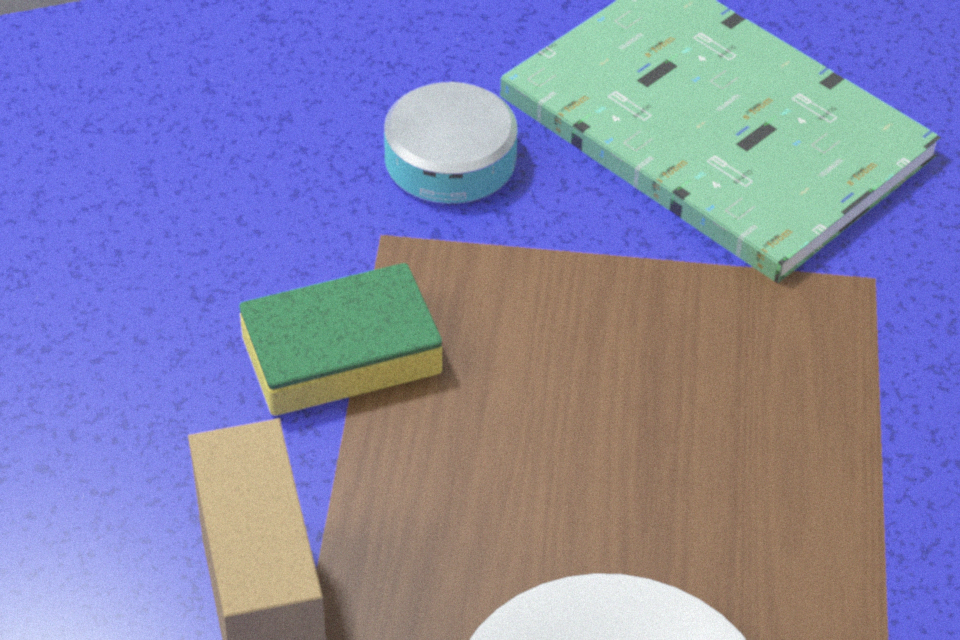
**In this picture, how far from the camera is the sponge @ [340, 338]? Reply in plain English.**
Close to 1.19 m.

**Depth to the can @ [450, 142], please. Reply in plain English.**
I'd estimate 1.30 m.

**Please report the distance between the lens and the box @ [255, 535]. Reply in plain English.**
Its depth is about 1.02 m.

**In this image, is the book @ [722, 125] over 2 m away from the camera?**
no

**I want to know how far the spot at [322, 508] is from the camera. Reply in plain English.**
1.15 m.

**What's the distance from my viewpoint to the spot at [727, 69]? Reply in plain English.**
About 1.38 m from the camera.

